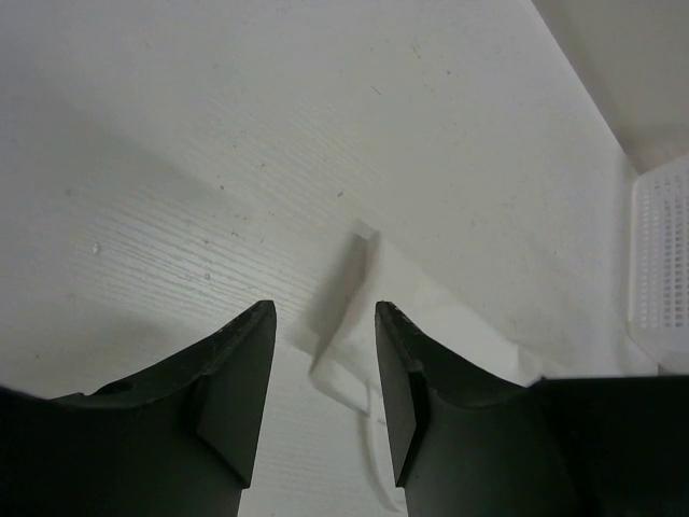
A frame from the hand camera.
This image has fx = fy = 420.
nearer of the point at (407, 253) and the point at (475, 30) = point at (407, 253)
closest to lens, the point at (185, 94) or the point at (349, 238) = point at (185, 94)
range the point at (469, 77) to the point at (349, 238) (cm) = 21.7
